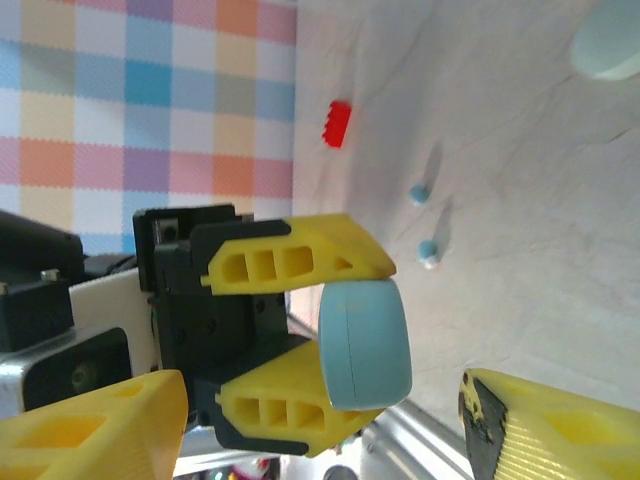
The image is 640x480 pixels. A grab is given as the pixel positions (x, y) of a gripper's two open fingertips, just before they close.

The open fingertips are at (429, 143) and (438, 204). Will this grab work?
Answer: No

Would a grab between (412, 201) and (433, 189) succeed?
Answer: Yes

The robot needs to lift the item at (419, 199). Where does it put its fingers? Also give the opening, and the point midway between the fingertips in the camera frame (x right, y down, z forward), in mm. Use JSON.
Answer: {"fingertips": [[416, 167], [426, 225]], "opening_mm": 63, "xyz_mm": [107, -46, 396]}

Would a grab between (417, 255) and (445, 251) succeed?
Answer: Yes

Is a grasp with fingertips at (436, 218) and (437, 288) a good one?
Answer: No

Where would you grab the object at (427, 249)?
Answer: [[415, 258], [448, 248]]

